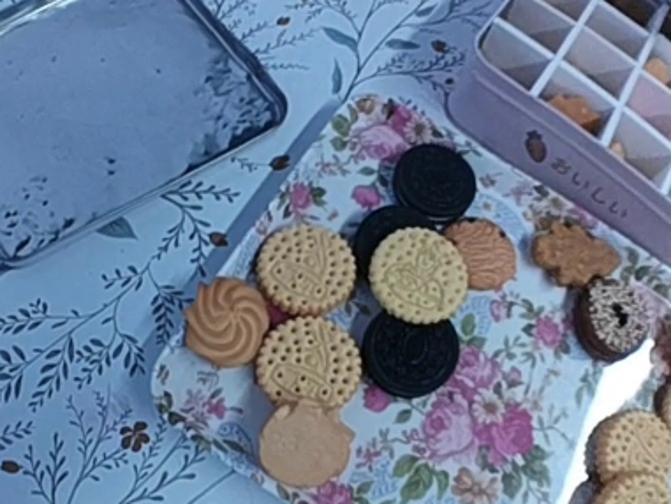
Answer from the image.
(1) Could you estimate how far point (95, 392) is from the camera in m? Answer in JSON.
Solution: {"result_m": 0.263}
(2) What is the depth value of point (180, 36) in m? Answer in JSON.
Solution: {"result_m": 0.353}
(3) camera to point (476, 64) distance pls
Use m. Answer in JSON.
Solution: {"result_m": 0.308}
(4) If I drew a straight line from point (476, 64) to point (411, 122), how long would it be in m? Answer in JSON.
Solution: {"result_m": 0.051}
(5) Depth to point (411, 122), please. Use m. Answer in JSON.
Solution: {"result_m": 0.335}
(6) Point (242, 376) — depth in m? Answer in JSON.
Solution: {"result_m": 0.274}
